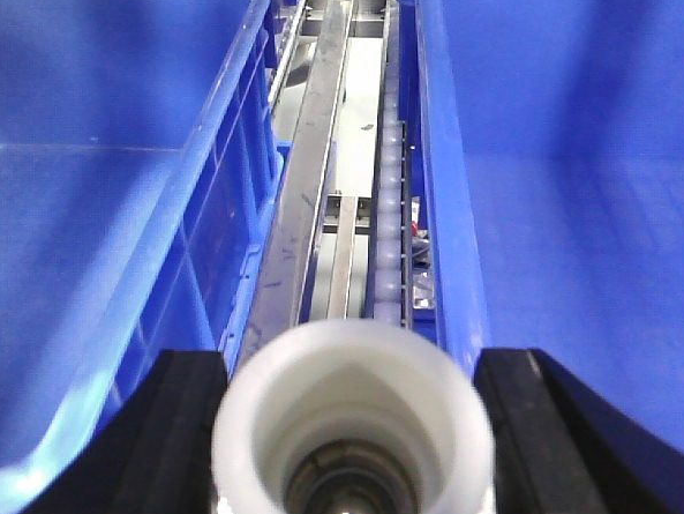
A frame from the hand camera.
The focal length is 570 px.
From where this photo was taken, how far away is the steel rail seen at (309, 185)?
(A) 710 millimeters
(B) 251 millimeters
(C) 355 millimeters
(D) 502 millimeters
(D) 502 millimeters

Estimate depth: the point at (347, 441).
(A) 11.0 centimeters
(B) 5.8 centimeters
(A) 11.0 centimeters

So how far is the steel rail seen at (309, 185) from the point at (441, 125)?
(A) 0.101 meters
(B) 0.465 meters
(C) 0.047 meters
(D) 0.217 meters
(D) 0.217 meters

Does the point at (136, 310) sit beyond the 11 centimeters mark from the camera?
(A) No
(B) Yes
(B) Yes

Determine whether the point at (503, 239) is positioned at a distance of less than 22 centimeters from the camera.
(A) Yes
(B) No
(B) No

